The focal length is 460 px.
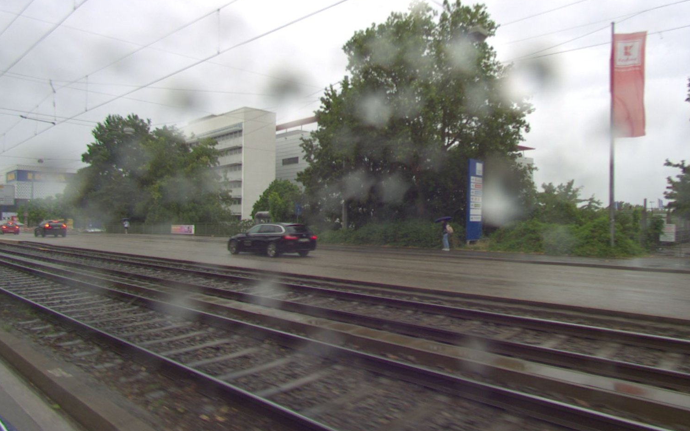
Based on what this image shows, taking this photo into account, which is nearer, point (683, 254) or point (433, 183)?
point (683, 254)

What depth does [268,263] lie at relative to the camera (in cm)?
1842

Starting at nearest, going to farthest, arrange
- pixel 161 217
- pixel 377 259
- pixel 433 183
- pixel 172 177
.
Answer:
pixel 377 259 → pixel 433 183 → pixel 161 217 → pixel 172 177

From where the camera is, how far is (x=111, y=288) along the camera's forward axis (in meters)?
11.4

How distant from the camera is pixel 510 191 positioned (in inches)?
1136

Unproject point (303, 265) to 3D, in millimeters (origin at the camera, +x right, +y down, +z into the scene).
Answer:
(-1544, 1818, 17529)

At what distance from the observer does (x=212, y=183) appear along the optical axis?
2386 inches

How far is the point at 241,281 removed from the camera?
12185 mm

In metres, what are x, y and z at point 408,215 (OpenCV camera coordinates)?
(3.98, -0.02, 28.59)

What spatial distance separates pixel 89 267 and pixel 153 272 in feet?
14.5

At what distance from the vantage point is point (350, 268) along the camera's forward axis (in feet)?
53.7

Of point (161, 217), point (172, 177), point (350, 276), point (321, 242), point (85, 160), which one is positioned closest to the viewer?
point (350, 276)

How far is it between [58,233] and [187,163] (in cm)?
1735

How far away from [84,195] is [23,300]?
5927cm

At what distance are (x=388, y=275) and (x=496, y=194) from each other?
1600 centimetres

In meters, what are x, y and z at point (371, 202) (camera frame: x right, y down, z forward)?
(1.72, -0.76, 28.63)

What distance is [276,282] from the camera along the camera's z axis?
12.2 metres

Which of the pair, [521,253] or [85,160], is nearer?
[521,253]

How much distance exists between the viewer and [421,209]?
2837cm

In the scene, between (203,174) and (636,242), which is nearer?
(636,242)

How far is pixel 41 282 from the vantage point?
1333 cm

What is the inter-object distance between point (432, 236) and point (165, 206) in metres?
46.3

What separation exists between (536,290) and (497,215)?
60.5ft
